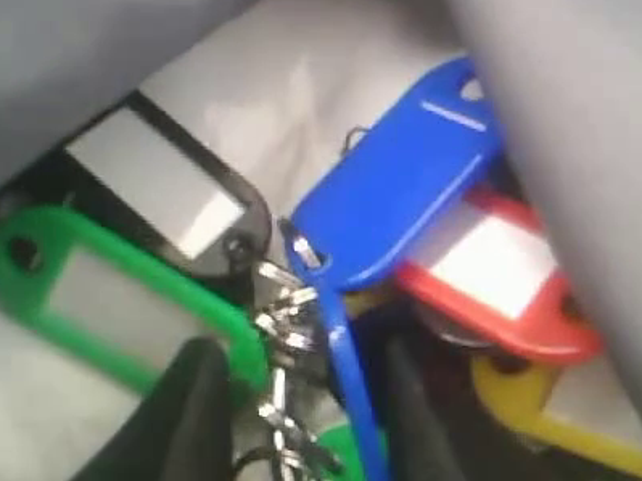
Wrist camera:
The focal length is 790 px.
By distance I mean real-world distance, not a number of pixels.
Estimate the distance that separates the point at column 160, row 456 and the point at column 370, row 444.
0.024 m
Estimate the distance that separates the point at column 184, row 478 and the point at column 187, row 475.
0.001 m
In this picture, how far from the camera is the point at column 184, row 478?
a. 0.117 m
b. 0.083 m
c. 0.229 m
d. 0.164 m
b
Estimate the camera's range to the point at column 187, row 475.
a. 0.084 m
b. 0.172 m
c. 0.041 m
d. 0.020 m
a
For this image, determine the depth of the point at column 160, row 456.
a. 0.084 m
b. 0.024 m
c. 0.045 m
a
